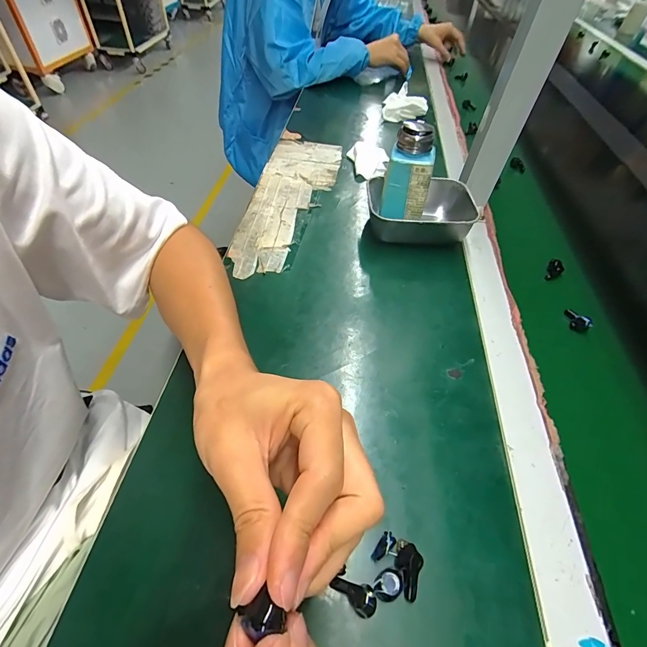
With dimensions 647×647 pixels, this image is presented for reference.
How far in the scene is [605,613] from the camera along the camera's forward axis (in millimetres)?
229

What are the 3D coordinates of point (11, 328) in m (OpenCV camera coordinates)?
(-0.230, 0.003, 0.258)

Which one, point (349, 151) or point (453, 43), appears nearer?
point (349, 151)

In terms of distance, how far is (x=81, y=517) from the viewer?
350 millimetres

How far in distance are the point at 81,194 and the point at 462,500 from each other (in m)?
0.37

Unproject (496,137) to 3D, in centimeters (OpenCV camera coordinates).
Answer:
(23.5, -25.3, 47.7)

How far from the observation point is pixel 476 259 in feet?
1.50

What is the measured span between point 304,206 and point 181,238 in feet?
0.72

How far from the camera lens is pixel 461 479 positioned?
27.6 cm

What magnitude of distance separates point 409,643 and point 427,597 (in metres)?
0.03

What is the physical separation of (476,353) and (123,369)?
1.686 ft

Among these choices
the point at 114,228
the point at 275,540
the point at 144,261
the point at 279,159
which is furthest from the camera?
the point at 279,159

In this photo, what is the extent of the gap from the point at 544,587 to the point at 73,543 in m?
0.40

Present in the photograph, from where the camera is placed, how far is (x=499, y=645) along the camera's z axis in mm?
213

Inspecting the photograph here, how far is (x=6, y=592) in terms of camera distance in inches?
12.07

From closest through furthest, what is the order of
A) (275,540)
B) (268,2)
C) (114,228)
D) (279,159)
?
(275,540) → (114,228) → (279,159) → (268,2)

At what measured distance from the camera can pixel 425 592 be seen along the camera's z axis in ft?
0.75

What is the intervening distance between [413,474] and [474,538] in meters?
0.06

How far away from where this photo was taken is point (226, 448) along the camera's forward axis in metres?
0.16

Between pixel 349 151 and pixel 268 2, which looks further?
pixel 268 2

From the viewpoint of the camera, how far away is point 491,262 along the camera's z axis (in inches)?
17.75

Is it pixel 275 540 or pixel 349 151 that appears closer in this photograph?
pixel 275 540

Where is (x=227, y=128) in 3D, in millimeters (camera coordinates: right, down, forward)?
(-284, -579, 1041)
